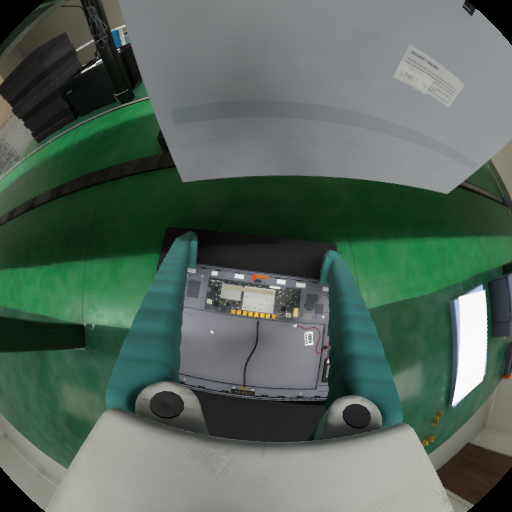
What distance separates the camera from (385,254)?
34.9 centimetres

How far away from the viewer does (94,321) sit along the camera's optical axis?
0.936ft

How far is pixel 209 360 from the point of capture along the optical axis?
26.4cm

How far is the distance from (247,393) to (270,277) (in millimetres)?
182

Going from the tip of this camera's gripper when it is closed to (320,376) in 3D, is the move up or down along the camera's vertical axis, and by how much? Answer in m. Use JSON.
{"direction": "down", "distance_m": 0.187}

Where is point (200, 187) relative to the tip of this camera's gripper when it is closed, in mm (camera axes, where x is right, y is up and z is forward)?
(-117, 136, 69)

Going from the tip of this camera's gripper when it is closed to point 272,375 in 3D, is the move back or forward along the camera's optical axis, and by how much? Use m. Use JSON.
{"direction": "back", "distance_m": 0.042}

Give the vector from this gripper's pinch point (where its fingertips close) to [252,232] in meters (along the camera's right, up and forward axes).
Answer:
(-0.013, 0.041, 0.046)

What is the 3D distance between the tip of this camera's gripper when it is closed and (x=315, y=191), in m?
0.191

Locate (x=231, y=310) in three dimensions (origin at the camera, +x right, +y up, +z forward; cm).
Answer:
(-3.6, -8.0, 28.4)

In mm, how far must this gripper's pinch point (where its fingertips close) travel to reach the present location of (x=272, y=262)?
25

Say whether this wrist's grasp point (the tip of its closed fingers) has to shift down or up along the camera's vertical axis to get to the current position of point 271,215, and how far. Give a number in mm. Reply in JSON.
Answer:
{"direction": "up", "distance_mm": 74}

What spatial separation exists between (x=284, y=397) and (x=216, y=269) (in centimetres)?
22.5

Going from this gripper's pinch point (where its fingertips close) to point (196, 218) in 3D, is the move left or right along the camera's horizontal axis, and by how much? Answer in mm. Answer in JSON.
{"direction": "left", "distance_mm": 116}

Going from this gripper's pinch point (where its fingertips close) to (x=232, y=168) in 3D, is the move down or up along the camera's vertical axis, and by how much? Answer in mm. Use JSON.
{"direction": "up", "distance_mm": 89}

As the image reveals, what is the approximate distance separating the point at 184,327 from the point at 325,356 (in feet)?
0.724

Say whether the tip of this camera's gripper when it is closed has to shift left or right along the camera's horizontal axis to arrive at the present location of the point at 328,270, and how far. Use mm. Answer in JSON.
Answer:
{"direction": "right", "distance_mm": 93}

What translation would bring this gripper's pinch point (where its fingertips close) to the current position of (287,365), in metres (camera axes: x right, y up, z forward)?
(0.041, -0.165, -0.037)

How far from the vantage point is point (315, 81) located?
98 mm

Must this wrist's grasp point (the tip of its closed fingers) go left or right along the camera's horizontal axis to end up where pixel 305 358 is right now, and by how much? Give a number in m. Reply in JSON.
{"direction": "right", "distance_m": 0.069}
